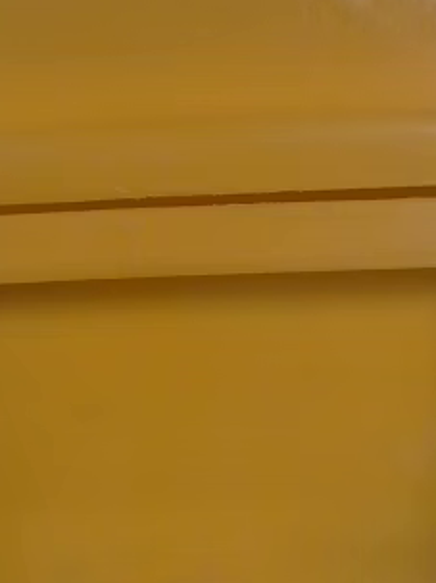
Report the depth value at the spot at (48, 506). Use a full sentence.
Along the camera's viewing axis, the spot at (48, 506) is 240 millimetres out.
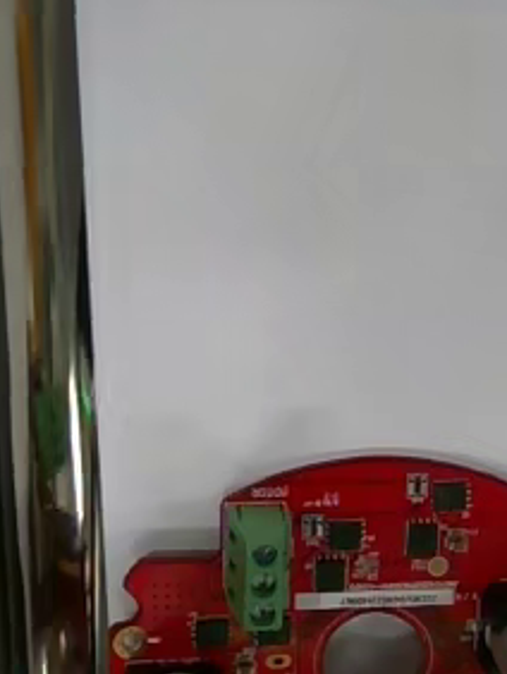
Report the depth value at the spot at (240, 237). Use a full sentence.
Along the camera's viewing axis, the spot at (240, 237) is 145 millimetres out.
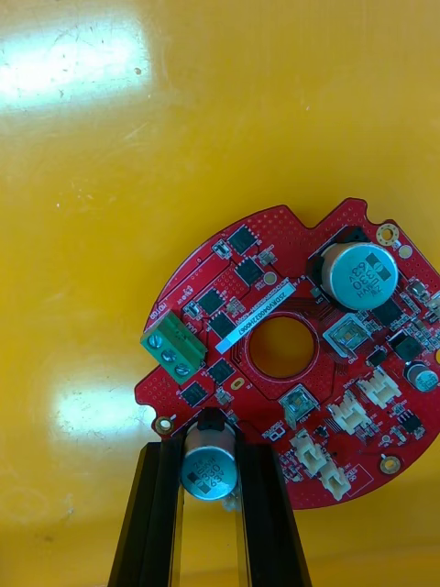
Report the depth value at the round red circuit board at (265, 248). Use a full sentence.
Along the camera's viewing axis, the round red circuit board at (265, 248) is 105 millimetres out.
